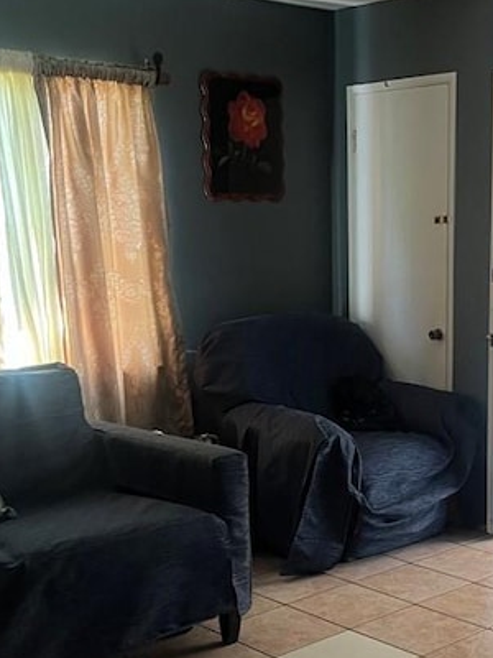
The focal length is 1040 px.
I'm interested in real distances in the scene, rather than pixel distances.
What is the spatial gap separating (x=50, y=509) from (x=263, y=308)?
1.94 m

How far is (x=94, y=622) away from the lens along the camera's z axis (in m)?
2.95

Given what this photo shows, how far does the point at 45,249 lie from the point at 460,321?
5.92ft

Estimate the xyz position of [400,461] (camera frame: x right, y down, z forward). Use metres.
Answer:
(0.64, 0.55, 4.26)

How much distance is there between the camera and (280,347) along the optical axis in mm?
4676

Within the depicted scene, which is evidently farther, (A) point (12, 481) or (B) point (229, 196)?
(B) point (229, 196)

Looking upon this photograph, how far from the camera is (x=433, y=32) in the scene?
4.64m

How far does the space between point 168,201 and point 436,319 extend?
4.29 feet

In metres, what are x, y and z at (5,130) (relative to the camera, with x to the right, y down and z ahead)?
(-0.90, -0.74, 4.11)

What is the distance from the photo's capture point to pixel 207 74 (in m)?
4.71

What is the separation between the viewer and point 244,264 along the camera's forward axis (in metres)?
4.92

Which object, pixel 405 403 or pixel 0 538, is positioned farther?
pixel 405 403

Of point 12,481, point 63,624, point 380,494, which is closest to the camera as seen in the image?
point 63,624

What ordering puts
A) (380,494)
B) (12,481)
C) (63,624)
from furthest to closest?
(380,494) → (12,481) → (63,624)

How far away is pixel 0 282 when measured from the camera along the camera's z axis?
13.5ft

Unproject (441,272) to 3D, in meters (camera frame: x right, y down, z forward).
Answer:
(0.88, -0.26, 4.66)

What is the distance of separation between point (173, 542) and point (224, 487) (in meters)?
0.27

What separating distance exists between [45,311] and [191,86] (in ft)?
4.06

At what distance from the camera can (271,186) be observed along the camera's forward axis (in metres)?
4.97

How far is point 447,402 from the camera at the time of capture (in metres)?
4.49

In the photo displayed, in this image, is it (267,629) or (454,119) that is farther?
(454,119)

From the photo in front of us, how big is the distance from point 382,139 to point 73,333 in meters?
1.72

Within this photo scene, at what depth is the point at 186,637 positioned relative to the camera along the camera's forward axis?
3.46 m
